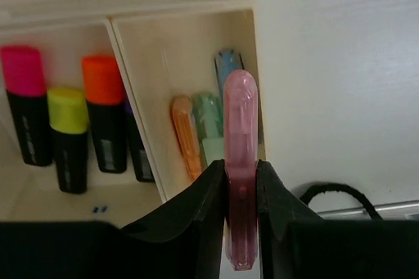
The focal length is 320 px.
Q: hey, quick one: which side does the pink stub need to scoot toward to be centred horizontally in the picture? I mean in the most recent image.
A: right
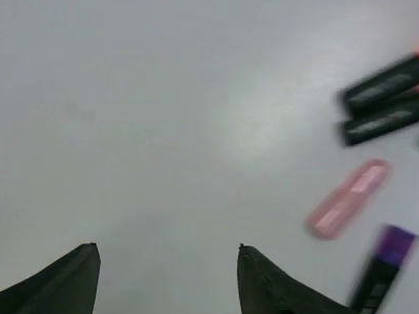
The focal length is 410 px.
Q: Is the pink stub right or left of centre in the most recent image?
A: right
